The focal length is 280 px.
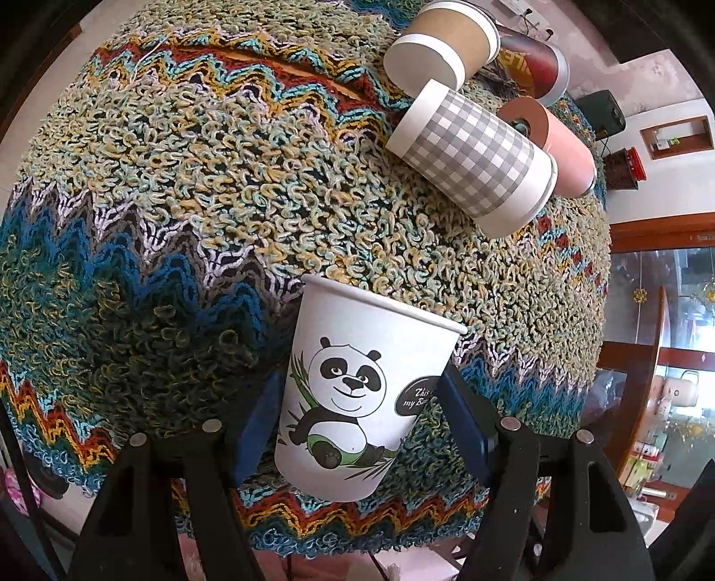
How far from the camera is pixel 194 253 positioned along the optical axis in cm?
12.1

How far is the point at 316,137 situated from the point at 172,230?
0.311 ft

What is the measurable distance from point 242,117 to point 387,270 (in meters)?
0.126

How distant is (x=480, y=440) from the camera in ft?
0.222

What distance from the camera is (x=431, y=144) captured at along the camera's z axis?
11.9cm

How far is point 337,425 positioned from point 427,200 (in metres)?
0.141

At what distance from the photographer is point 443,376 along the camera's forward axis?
0.334 feet

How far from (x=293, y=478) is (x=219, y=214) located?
0.130 meters

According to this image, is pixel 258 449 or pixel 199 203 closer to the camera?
pixel 258 449

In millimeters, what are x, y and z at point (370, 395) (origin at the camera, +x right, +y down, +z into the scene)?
(4, 32, 86)

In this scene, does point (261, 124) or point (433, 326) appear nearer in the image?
point (433, 326)

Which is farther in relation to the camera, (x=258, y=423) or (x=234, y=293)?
(x=234, y=293)

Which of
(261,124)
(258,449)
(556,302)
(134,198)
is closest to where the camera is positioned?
(258,449)

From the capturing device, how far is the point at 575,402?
0.254 metres

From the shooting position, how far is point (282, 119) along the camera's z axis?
0.430 feet

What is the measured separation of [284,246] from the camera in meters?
0.137

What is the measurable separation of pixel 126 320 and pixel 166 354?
0.031 m

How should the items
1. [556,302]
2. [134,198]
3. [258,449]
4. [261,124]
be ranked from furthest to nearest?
1. [556,302]
2. [261,124]
3. [134,198]
4. [258,449]

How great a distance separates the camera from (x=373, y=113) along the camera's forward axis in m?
0.151

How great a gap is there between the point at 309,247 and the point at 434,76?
0.133 meters

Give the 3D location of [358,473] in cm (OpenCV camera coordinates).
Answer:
(0.0, 6.8, 9.2)

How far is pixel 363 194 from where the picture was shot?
0.149 metres

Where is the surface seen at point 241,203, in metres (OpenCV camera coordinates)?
(-0.060, -0.050, 0.127)
